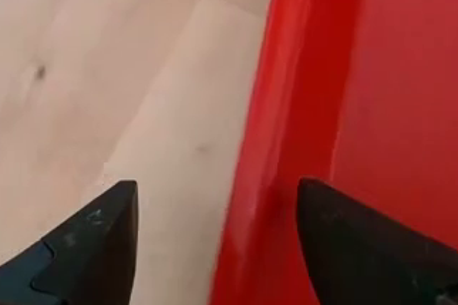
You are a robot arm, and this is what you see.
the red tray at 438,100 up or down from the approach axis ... up
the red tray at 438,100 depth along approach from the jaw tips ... 1.9cm
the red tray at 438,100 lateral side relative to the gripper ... right
